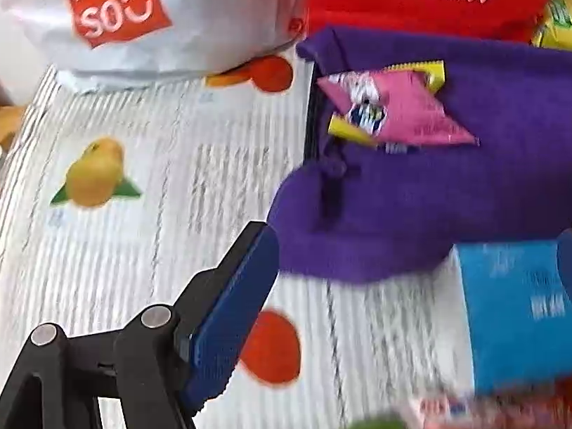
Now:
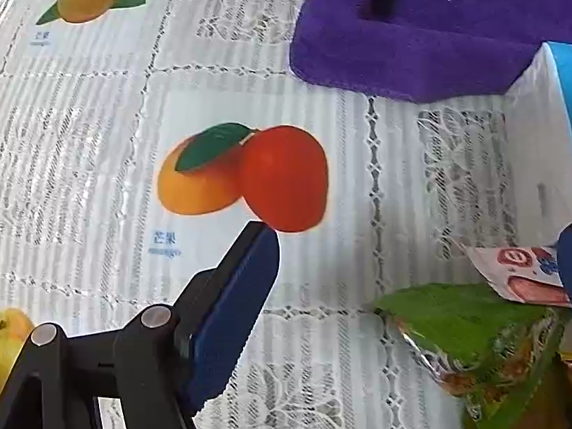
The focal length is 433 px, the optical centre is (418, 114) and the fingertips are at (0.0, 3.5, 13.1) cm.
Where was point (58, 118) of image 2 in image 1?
[86, 294]
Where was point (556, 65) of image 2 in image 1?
[459, 270]
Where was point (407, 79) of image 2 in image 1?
[353, 272]
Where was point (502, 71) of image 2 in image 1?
[430, 252]
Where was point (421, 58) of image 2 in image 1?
[365, 249]
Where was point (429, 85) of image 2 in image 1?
[370, 275]
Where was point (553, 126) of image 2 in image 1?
[458, 315]
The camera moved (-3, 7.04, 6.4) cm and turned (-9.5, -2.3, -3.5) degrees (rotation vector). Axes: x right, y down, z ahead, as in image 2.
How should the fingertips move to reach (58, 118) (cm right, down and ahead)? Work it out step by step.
Same point in image 1: (86, 294)
Lens distortion: too large to triangulate
Estimated depth ≈ 17.5 cm
Right of the camera ≈ -19.6 cm
Down from the camera ≈ 0.2 cm
From the fingertips = (right, down, depth) - fingertips = (-19.6, 0.2, 17.5) - (0.0, 3.5, 13.1) = (-19.6, -3.3, 4.4) cm
Between the fingers? no
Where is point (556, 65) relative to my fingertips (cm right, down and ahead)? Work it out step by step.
Same point in image 1: (459, 270)
Lens distortion: too large to triangulate
Estimated depth ≈ 17.9 cm
Right of the camera ≈ 5.9 cm
Down from the camera ≈ -2.1 cm
From the fingertips = (right, down, depth) - fingertips = (5.9, -2.1, 17.9) - (0.0, 3.5, 13.1) = (5.9, -5.6, 4.8) cm
Between the fingers? no
